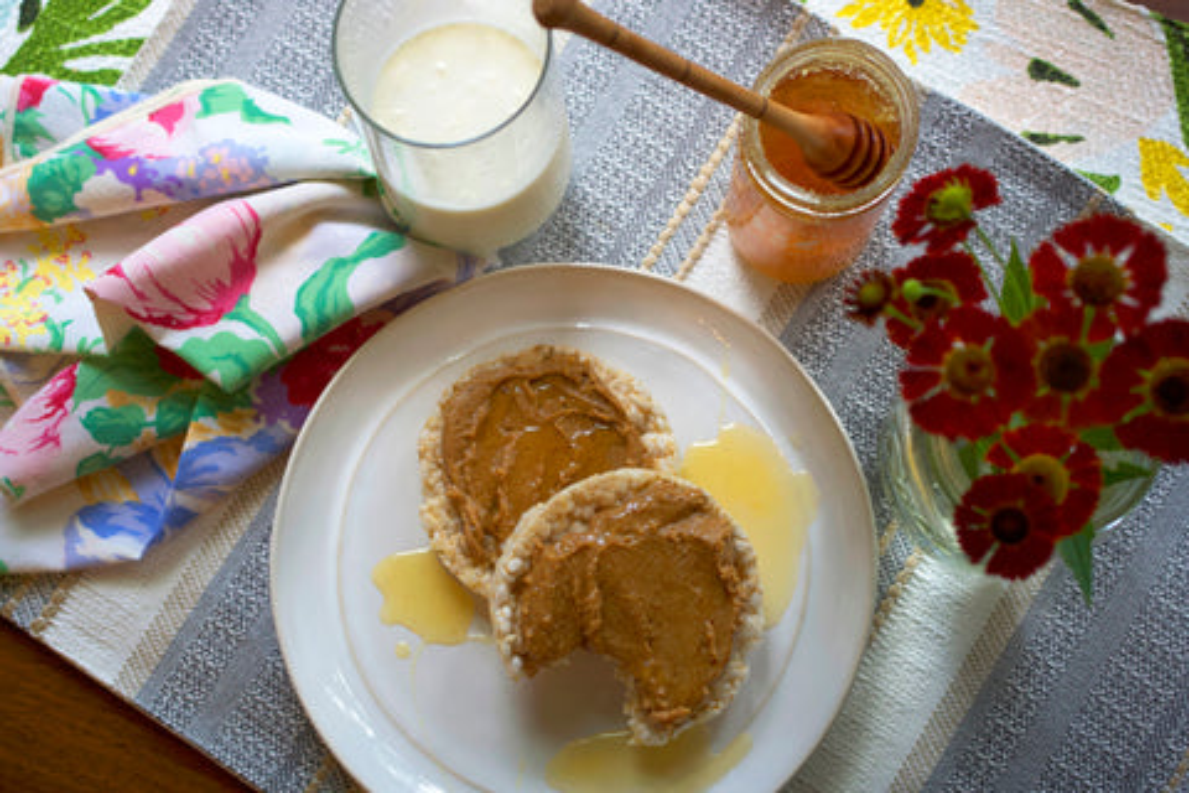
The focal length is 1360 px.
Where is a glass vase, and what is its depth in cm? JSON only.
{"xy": [947, 479], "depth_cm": 40.5}
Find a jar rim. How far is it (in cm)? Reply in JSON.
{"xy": [870, 70], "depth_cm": 44.6}
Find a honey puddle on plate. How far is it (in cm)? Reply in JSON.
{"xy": [759, 504], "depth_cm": 47.6}
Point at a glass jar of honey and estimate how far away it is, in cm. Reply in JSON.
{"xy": [783, 179], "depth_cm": 44.4}
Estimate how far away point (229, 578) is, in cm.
49.4
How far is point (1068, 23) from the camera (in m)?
0.51
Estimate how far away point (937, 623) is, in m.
0.48
